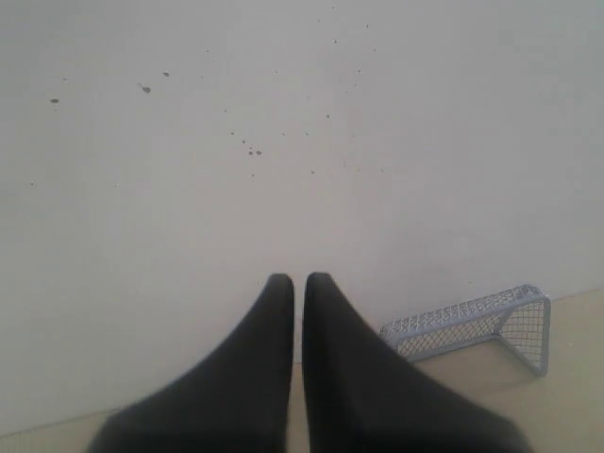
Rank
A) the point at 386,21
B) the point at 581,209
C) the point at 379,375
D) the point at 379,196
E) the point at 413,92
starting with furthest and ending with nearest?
the point at 581,209
the point at 379,196
the point at 413,92
the point at 386,21
the point at 379,375

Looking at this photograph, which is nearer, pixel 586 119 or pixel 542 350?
pixel 542 350

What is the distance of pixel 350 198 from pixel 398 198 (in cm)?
6.6

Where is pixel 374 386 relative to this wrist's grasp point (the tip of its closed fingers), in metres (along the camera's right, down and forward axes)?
(0.009, -0.006, -0.053)

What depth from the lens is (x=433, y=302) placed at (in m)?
0.691

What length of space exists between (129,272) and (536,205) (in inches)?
21.82

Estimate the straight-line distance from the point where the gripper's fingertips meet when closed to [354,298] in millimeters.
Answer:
552

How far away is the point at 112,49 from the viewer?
479 millimetres

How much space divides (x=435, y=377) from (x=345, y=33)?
1.461 feet

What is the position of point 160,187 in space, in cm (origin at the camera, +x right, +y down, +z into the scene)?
(-16.3, -2.1, 54.6)

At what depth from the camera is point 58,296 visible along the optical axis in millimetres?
568

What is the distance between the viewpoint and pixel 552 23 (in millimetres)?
563

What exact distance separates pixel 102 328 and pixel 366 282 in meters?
0.352

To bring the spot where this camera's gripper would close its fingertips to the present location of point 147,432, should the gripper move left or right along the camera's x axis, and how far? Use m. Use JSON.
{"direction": "left", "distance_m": 0.018}

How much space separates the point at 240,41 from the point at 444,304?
1.541 feet

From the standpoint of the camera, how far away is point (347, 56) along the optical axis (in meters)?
0.533

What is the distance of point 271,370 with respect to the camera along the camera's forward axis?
7.1 centimetres

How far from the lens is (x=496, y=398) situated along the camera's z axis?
0.565 metres

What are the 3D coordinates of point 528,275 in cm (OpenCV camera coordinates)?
(34.4, 10.5, 70.5)

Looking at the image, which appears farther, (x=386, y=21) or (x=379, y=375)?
(x=386, y=21)

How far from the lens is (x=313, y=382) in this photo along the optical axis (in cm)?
9.4

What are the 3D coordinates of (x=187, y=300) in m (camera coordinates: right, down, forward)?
(-0.146, 0.123, 0.604)

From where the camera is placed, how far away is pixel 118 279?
1.886ft

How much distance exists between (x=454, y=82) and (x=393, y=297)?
306 millimetres

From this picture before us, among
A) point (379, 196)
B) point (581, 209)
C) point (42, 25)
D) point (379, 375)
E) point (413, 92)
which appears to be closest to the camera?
point (379, 375)

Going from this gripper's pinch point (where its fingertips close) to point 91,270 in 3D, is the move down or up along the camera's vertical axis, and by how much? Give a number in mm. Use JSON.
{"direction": "down", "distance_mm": 46}

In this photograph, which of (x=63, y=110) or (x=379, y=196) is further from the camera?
(x=379, y=196)
